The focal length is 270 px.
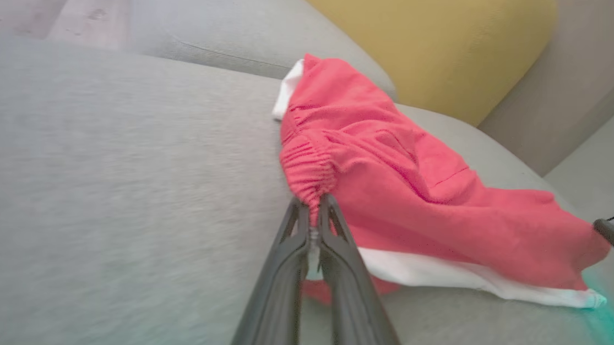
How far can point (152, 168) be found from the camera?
0.148m

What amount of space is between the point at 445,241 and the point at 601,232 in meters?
0.159

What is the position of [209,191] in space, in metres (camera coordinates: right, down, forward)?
(-0.054, 0.011, 0.151)

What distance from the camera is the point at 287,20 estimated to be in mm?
601

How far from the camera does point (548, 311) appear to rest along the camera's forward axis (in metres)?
0.196

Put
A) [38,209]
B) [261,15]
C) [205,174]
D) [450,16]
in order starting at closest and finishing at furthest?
1. [38,209]
2. [205,174]
3. [261,15]
4. [450,16]

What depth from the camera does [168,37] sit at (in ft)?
1.399

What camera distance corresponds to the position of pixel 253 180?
169mm

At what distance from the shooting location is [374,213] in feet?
0.479

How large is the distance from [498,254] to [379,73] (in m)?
0.598

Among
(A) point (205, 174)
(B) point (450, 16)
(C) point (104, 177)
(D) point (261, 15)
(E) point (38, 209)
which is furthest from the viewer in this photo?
(B) point (450, 16)

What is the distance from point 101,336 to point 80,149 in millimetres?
98

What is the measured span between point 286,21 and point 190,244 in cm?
58.6

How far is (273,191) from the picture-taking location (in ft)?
0.551

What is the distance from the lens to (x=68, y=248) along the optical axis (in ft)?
0.345

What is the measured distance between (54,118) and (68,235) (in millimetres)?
84

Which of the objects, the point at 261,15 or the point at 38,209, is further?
the point at 261,15

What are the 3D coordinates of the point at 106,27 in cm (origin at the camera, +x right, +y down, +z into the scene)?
(-77.6, -56.0, 103.9)

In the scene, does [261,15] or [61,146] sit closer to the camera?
[61,146]

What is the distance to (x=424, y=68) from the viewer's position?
2.213 ft

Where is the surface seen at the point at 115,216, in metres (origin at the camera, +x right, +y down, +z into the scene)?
(-0.087, 0.020, 0.121)

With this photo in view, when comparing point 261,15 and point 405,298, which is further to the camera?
point 261,15

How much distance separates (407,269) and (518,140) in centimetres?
82.9
